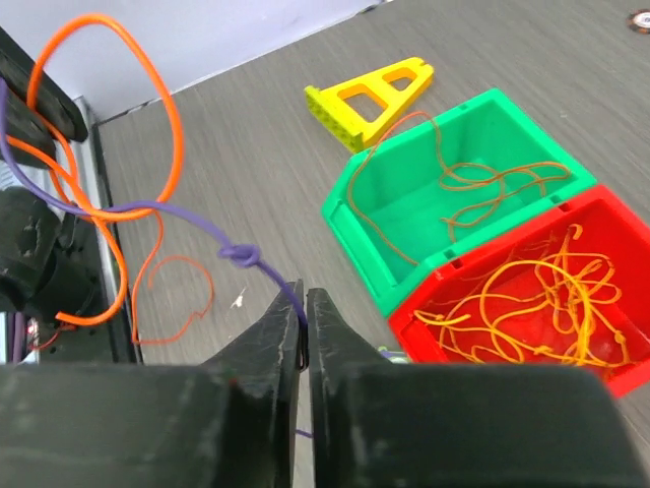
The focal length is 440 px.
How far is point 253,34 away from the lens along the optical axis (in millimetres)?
623

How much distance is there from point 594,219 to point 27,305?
0.453 m

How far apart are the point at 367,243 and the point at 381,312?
0.189ft

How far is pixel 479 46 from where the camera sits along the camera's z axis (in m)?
0.522

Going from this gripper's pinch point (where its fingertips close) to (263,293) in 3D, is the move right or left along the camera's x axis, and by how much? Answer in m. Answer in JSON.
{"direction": "left", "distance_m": 0.050}

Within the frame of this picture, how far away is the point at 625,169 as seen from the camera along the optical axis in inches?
16.27

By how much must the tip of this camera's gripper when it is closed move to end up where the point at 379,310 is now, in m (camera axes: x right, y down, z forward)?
(0.054, 0.040, 0.233)

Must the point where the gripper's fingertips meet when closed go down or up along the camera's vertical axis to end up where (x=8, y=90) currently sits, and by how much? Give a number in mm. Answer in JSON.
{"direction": "up", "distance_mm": 60}

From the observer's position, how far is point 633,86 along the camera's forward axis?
45.8cm

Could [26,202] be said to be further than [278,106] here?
No

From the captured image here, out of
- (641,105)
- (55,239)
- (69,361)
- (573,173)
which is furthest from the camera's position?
(641,105)

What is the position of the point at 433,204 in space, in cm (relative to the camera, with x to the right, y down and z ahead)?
(10.3, -3.7, 42.3)

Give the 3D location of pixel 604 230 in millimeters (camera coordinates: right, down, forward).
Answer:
(201, -10, 320)

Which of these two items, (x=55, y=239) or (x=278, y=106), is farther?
(x=278, y=106)

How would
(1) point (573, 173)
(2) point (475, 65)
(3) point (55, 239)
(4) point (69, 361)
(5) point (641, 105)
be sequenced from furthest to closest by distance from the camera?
1. (2) point (475, 65)
2. (5) point (641, 105)
3. (4) point (69, 361)
4. (3) point (55, 239)
5. (1) point (573, 173)

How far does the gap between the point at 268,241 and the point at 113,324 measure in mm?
166

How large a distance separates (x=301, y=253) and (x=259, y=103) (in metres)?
0.220

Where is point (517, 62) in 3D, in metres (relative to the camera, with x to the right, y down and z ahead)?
(0.217, -0.205, 0.500)

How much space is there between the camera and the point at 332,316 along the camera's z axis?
0.112 meters

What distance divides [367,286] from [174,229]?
0.736ft

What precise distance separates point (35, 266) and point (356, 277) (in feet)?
0.859

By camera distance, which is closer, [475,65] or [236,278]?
[236,278]

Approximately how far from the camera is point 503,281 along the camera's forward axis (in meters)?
0.364

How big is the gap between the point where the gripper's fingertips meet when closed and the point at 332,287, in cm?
25.2

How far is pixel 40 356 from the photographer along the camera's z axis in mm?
400

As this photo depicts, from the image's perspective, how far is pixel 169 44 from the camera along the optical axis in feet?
1.928

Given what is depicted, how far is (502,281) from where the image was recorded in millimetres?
364
